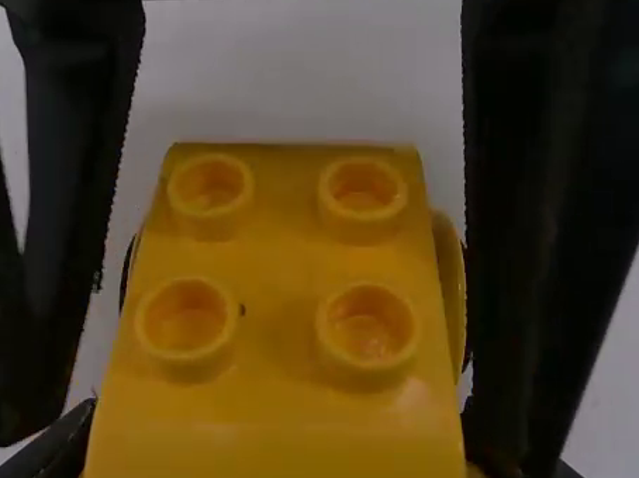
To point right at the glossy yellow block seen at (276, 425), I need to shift 0.0 centimetres to the right and 3.3 centimetres up.
